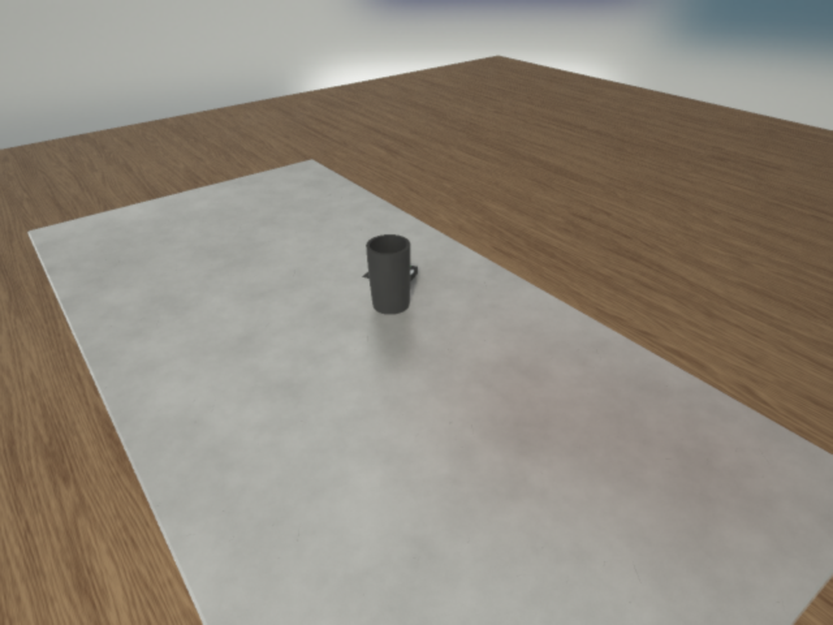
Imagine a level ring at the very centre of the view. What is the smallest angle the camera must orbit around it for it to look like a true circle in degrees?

55°

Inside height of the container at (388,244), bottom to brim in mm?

81 mm

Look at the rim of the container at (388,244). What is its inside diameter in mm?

45 mm

